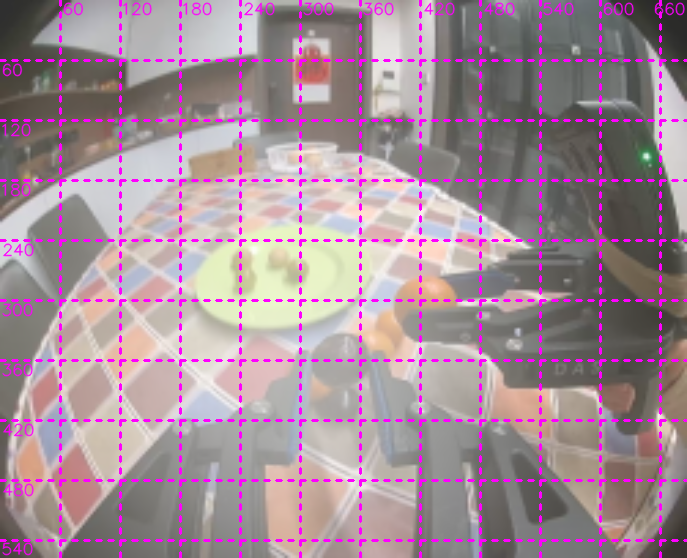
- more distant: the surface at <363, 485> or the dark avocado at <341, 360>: surface at <363, 485>
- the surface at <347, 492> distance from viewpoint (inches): 5.5
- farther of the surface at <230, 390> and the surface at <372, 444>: surface at <230, 390>
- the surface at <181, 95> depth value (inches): 54.1
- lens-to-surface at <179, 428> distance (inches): 2.5
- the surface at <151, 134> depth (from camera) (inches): 55.1
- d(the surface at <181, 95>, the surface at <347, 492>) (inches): 96.6
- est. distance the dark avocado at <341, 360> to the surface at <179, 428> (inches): 2.9
